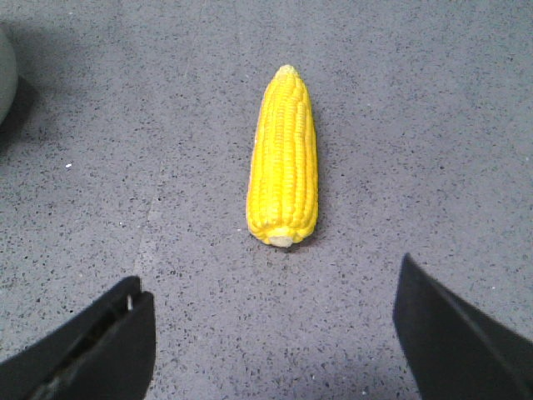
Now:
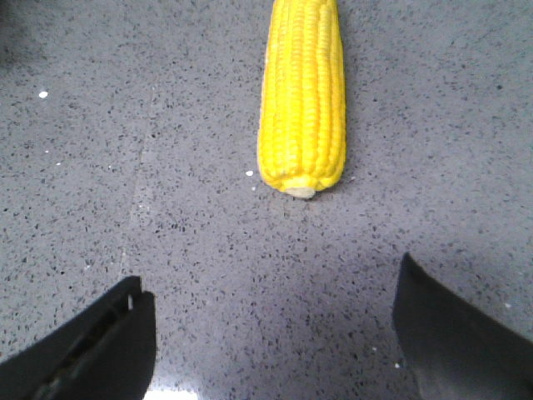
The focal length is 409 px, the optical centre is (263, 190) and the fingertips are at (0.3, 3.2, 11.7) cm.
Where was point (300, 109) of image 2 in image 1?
[281, 175]
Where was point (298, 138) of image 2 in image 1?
[279, 196]
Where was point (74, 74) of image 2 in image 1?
[96, 150]
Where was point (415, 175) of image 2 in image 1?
[376, 233]
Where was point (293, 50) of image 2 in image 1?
[276, 133]
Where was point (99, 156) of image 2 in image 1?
[112, 214]
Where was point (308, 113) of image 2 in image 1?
[287, 178]
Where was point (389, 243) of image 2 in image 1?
[355, 288]
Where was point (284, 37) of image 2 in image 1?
[269, 123]
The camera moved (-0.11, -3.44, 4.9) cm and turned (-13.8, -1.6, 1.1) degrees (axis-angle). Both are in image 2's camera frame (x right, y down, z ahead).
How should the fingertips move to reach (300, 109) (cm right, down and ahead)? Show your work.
Match in image 1: (281, 175)
Lens distortion: small
Without the rotation = (281, 175) rotated by (13.8, 1.6, -1.1) degrees = (292, 73)
Parallax in y = 73 - 109 = -36 px
Pixels from centre = 73 - 190 = -117 px
Depth = (focal length × move down - pixels from centre × move ahead) / parallax = (409 × (-3.44) - (-117) × 4.9) / (-36) = (-1406.96 - (-573.3)) / (-36) = -833.66 / (-36) = 23.2 cm
Right of the camera = (x - centre x) × depth / focal length = (300 - 263) × 23.2 / 409 = 2.1 cm
Down from the camera = (y - centre y) × depth / focal length = (109 - 190) × 23.2 / 409 = -4.6 cm
Offset = (right, down, depth) - fingertips = (2.1, -4.6, 23.2) - (0.3, 3.2, 11.7) = (1.8, -7.8, 11.5) cm
Would the fingertips close on that exact spot? no
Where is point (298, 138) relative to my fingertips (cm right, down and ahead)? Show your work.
Match in image 1: (279, 196)
Lens distortion: small
Without the rotation = (279, 196) rotated by (13.8, 1.6, -1.1) degrees = (290, 95)
Parallax in y = 95 - 138 = -43 px
Pixels from centre = 95 - 190 = -95 px
Depth = (focal length × move down - pixels from centre × move ahead) / parallax = (409 × (-3.44) - (-95) × 4.9) / (-43) = (-1406.96 - (-465.5)) / (-43) = -941.46 / (-43) = 21.9 cm
Right of the camera = (x - centre x) × depth / focal length = (298 - 263) × 21.9 / 409 = 1.9 cm
Down from the camera = (y - centre y) × depth / focal length = (138 - 190) × 21.9 / 409 = -2.8 cm
Offset = (right, down, depth) - fingertips = (1.9, -2.8, 21.9) - (0.3, 3.2, 11.7) = (1.6, -6.0, 10.2) cm
Would the fingertips close on that exact spot? no
